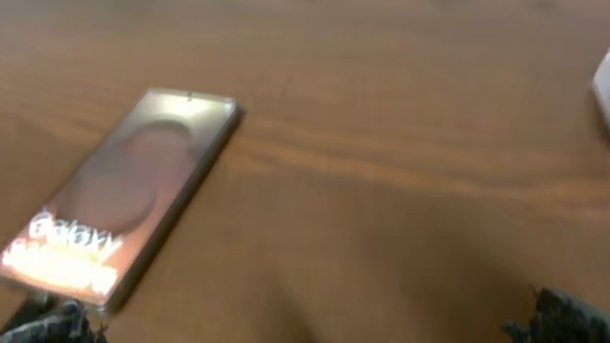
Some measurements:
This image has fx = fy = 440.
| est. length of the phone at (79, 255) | 6.3 inches |
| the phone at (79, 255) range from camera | 8.7 inches |
